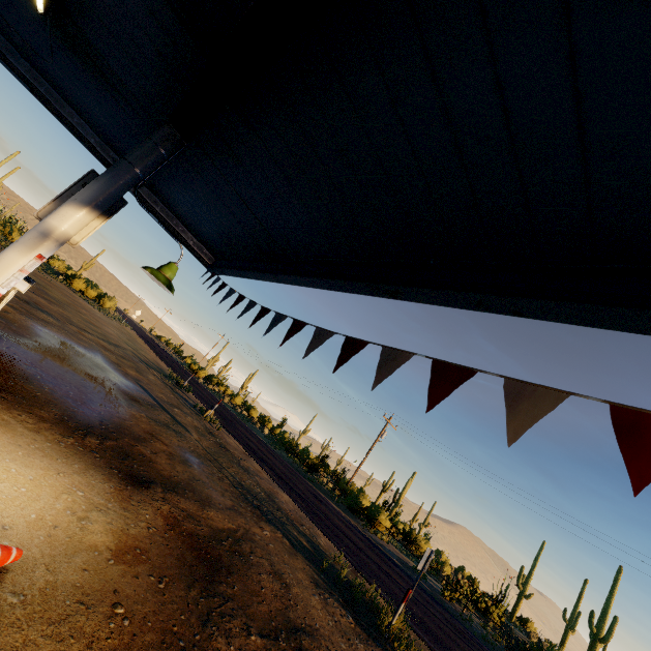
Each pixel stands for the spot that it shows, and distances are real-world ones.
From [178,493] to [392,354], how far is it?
559cm

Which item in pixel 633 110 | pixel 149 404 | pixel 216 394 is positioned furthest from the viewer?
pixel 216 394

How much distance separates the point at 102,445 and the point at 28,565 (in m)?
3.32

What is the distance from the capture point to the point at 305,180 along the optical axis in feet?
11.3

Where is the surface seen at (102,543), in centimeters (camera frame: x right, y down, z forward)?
(-246, 240, 363)

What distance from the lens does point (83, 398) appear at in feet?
24.1

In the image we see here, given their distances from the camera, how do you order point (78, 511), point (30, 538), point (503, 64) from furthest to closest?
point (78, 511), point (30, 538), point (503, 64)

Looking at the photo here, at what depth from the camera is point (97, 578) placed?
3.20 m

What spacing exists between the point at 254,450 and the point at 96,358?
9068 mm

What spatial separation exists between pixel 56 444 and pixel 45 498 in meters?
1.47

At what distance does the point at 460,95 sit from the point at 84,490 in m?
5.75

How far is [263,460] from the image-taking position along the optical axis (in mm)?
16914

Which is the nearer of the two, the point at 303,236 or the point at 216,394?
the point at 303,236

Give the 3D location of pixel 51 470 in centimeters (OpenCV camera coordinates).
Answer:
(-353, 186, 423)

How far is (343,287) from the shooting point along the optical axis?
416cm

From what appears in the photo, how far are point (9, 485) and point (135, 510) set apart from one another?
156 centimetres

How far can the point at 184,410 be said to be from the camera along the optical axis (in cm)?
1466

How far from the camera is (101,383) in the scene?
954 cm

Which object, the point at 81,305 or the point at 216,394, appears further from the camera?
the point at 216,394

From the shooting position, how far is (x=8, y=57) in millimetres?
5492

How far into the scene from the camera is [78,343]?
40.5ft

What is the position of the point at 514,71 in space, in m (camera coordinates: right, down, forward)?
(0.96, -1.28, 1.68)

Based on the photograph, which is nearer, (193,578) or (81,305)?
(193,578)
